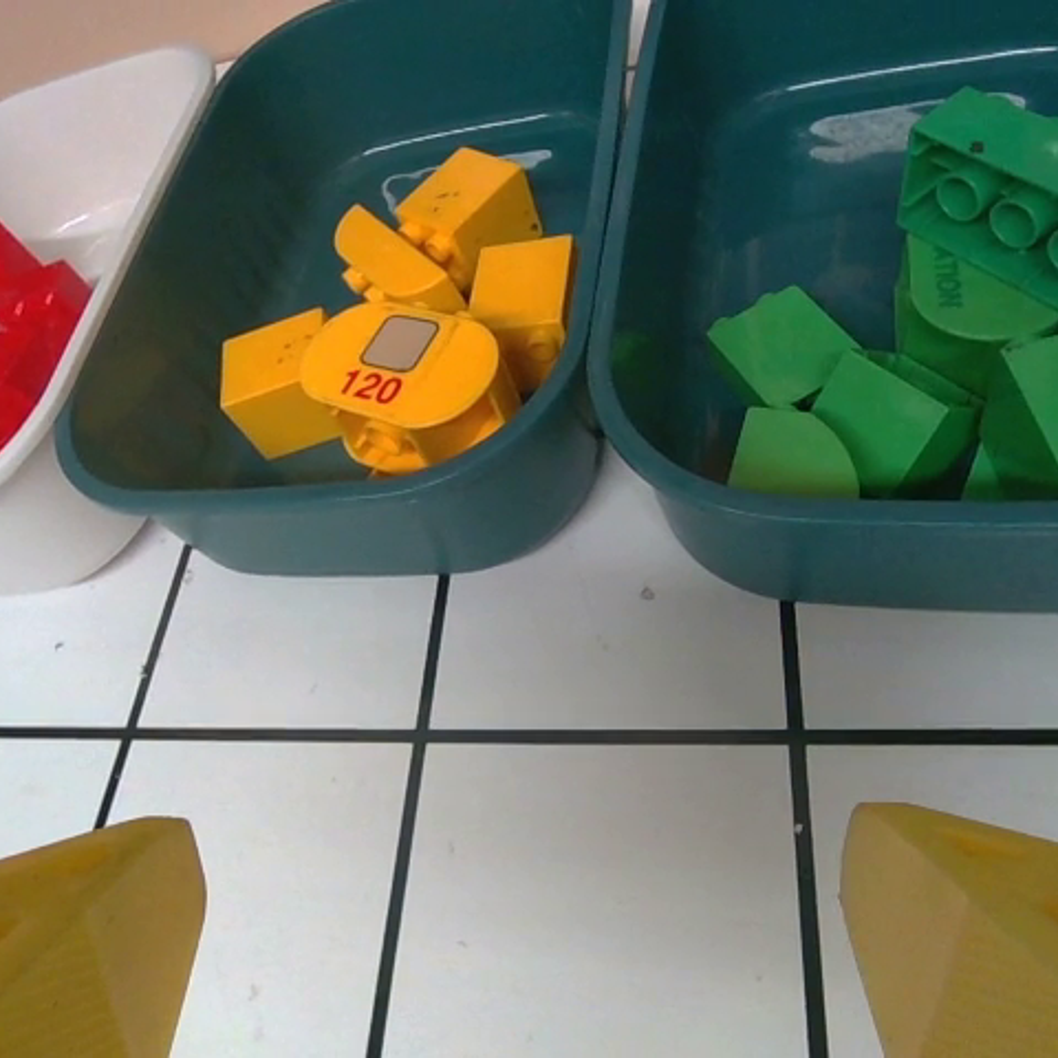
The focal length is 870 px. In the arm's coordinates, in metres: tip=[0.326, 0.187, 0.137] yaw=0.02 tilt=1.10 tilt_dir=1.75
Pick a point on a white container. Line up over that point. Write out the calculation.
White container: pixel (122, 133)
Going straight down, the gripper lands at: (680, 1007)
Error right in the image ≈ -0.202 m
Error up in the image ≈ 0.359 m
Image right, in the arm's axes = (cos(yaw), sin(yaw)) = (cos(0.02), sin(0.02)) = (1.000, 0.020)
Image up, in the arm's axes = (-sin(yaw), cos(yaw)) = (-0.020, 1.000)
Move = error right × image right + error up × image up = -0.202 × (1.000, 0.020) + 0.359 × (-0.020, 1.000) = (-0.209, 0.355) m
Target = tip + move = (0.326, 0.187) + (-0.209, 0.355) = (0.117, 0.542) m
Distance to move = √((-0.209)² + 0.355²) = 0.412 m
Lined up already (within 0.02 m)? 0.412 ≥ 0.02, so no
